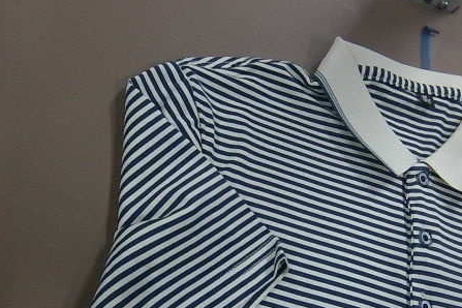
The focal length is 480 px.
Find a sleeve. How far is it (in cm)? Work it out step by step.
Location: (194, 259)
Opposite edges: (109, 255), (272, 287)
Size in the image = √((272 - 109)² + (287 - 255)²) = 166 px
Actual size ≈ 10.2 cm
Distance from the camera = focal length · actual size / size in the image = 480 · 10.2 / 166 = 29.5 cm
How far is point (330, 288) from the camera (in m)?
0.317
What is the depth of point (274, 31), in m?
0.379
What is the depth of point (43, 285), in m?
0.259
